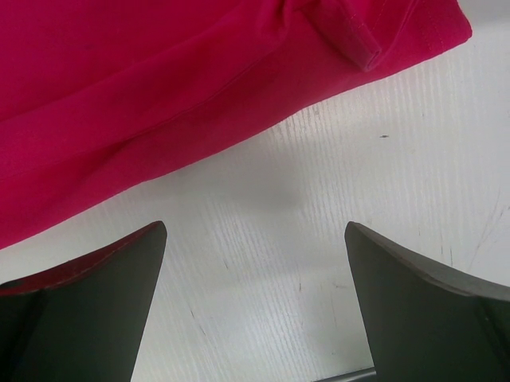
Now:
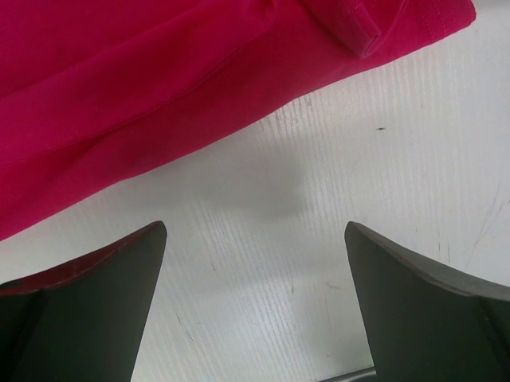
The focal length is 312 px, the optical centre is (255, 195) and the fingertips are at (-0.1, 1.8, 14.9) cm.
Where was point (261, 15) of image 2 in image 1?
[274, 34]
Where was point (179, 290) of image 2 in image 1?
[193, 286]
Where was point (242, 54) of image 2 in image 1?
[256, 68]
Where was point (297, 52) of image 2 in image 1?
[306, 65]
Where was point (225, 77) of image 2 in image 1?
[240, 88]
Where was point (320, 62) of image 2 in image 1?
[327, 75]
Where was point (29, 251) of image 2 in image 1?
[57, 246]
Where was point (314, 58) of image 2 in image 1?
[321, 71]
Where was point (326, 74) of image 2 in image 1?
[333, 85]
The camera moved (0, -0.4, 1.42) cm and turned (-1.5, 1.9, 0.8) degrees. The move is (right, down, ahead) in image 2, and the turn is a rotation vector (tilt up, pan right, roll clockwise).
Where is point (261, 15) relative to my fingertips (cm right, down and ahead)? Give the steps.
In image 1: (274, 34)
Lens distortion: small
Corrected for the turn = (274, 34) rotated by (1.5, -1.9, -0.8) degrees = (261, 24)
Parallax in y = 24 - 15 = 9 px, too small to triangulate
Estimated depth ≈ 15.1 cm
Right of the camera = (x - centre x) · depth / focal length = (261 - 255) · 15.1 / 312 = 0.3 cm
Down from the camera = (y - centre y) · depth / focal length = (15 - 195) · 15.1 / 312 = -8.7 cm
From the fingertips = (right, down, depth) - fingertips = (0.3, -8.7, 15.1) - (-0.1, 1.8, 14.9) = (0.4, -10.5, 0.2) cm
Would the fingertips close on that exact spot? no
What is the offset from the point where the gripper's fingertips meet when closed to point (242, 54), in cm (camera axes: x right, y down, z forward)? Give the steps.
In image 1: (256, 68)
Lens distortion: small
Corrected for the turn = (256, 68) rotated by (1.5, -1.9, -0.8) degrees = (244, 58)
Parallax in y = 58 - 54 = 4 px, too small to triangulate
Estimated depth ≈ 16.6 cm
Right of the camera = (x - centre x) · depth / focal length = (242 - 255) · 16.6 / 312 = -0.7 cm
Down from the camera = (y - centre y) · depth / focal length = (54 - 195) · 16.6 / 312 = -7.5 cm
From the fingertips = (right, down, depth) - fingertips = (-0.7, -7.5, 16.6) - (-0.1, 1.8, 14.9) = (-0.6, -9.3, 1.7) cm
Would the fingertips close on that exact spot? no
